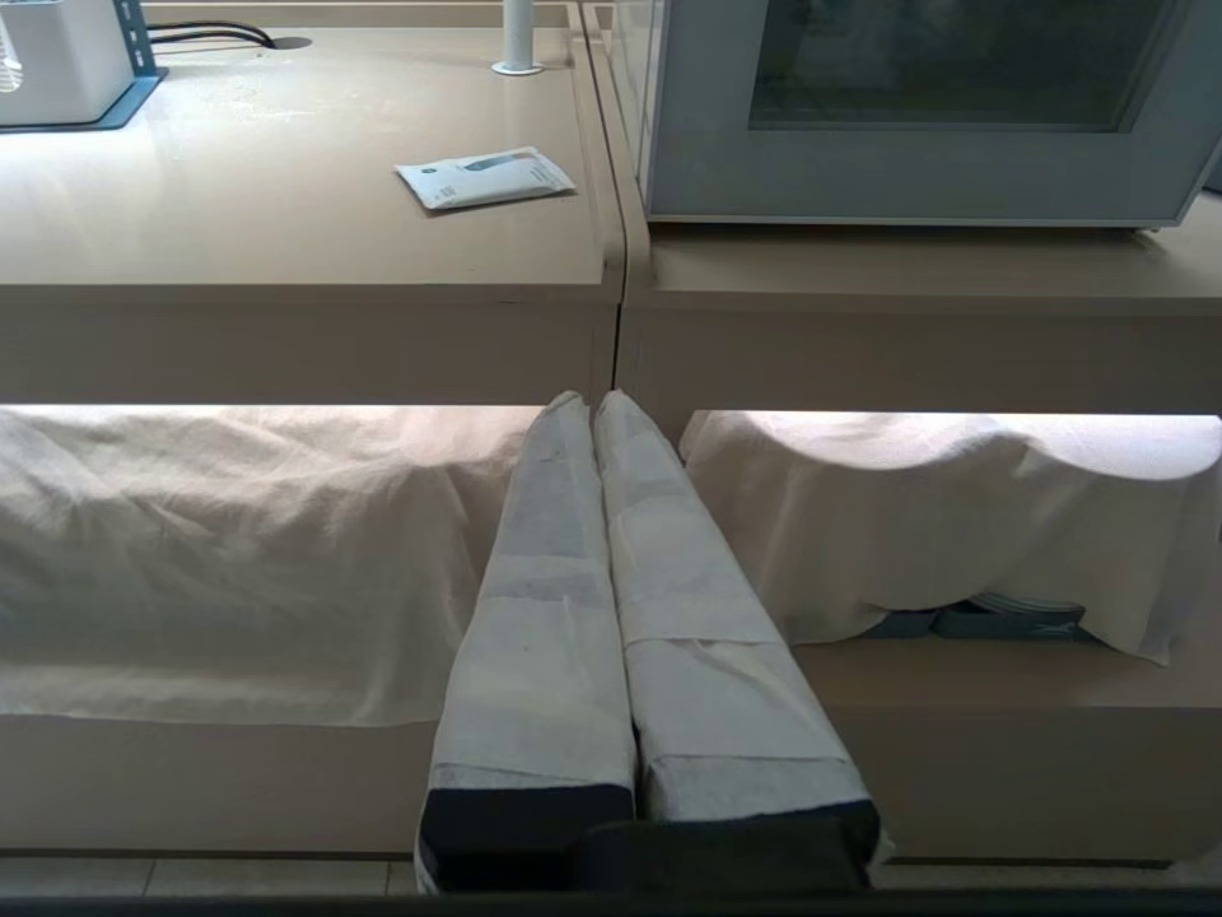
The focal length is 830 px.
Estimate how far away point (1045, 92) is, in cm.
52.7
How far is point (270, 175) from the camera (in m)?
0.69
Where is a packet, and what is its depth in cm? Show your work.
Location: (516, 173)
Edges: (413, 189), (559, 168)
Apparent span = √((559 - 413)² + (189 - 168)²) = 148 px
Physical span ≈ 12.1 cm
Depth = focal length × physical span / apparent span = 830 × 12.1 / 148 = 67.9 cm
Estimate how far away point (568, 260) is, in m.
0.56
